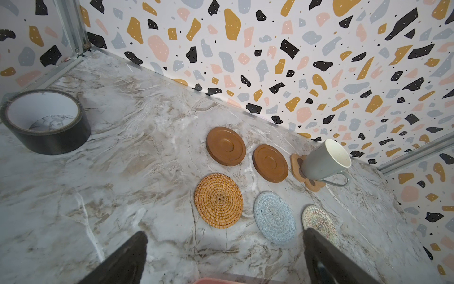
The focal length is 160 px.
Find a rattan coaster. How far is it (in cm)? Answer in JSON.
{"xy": [218, 197], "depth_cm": 33.3}
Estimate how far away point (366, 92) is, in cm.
48.6
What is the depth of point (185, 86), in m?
0.506
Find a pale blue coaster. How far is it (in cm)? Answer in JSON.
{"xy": [275, 220], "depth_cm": 35.3}
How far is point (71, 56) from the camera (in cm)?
43.6
